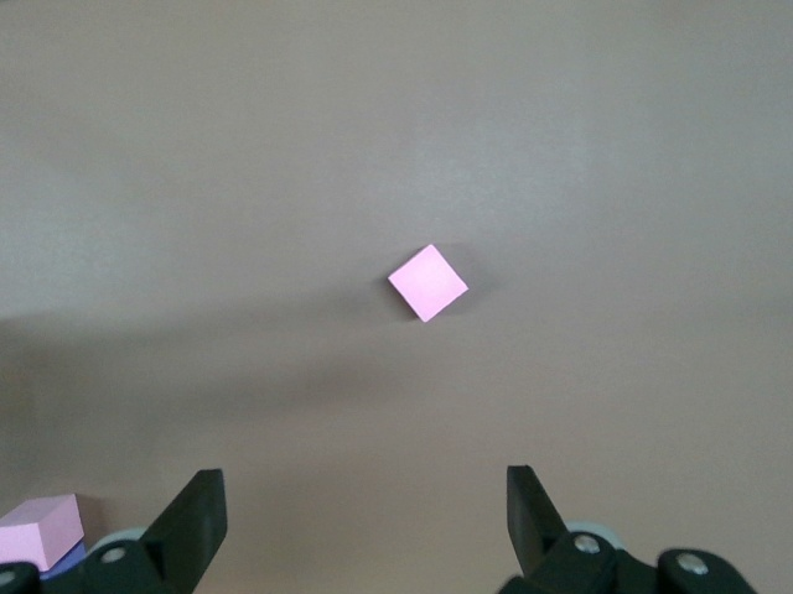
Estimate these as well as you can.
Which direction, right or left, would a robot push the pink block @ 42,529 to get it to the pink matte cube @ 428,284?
right
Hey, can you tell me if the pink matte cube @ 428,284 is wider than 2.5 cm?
Yes
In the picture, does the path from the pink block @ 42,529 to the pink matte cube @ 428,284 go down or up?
up
